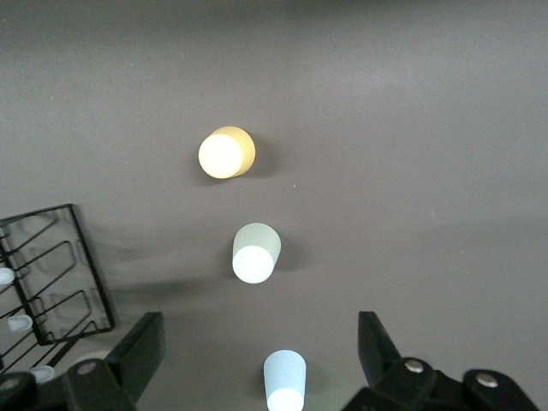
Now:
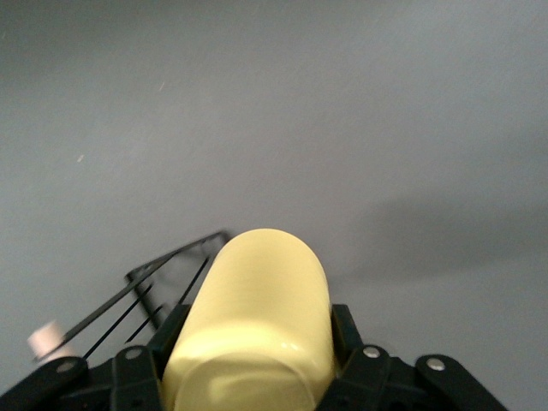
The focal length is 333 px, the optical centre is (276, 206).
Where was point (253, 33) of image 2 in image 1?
[120, 80]
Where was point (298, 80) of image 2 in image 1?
[146, 117]
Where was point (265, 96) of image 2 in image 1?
[124, 122]
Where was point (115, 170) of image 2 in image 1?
[7, 147]
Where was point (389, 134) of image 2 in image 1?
[198, 163]
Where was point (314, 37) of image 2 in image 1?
[159, 93]
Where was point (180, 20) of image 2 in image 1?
[71, 58]
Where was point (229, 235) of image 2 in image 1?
[88, 207]
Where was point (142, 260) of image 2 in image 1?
[20, 214]
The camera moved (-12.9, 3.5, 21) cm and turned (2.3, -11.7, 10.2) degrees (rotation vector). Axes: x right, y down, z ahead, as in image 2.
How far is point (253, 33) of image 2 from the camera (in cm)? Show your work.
Match in image 1: (120, 80)
Lens distortion: small
Corrected for the turn = (120, 80) rotated by (-2.3, 11.7, -10.2) degrees = (181, 125)
Parallax in y = 125 - 33 = 92 px
Pixels from centre = 125 - 206 = -81 px
Depth = (focal length * move down - pixels from centre * move ahead) / parallax = (333 * 3.5 - (-81) * 21) / 92 = (1165.5 - (-1701)) / 92 = 2866.5 / 92 = 31.2 cm
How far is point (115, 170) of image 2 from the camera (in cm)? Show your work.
Match in image 1: (7, 147)
Lens distortion: small
Corrected for the turn = (7, 147) rotated by (-2.3, 11.7, -10.2) degrees = (101, 204)
Parallax in y = 204 - 170 = 34 px
Pixels from centre = 204 - 206 = -2 px
Depth = (focal length * move down - pixels from centre * move ahead) / parallax = (333 * 3.5 - (-2) * 21) / 34 = (1165.5 - (-42)) / 34 = 1207.5 / 34 = 35.5 cm
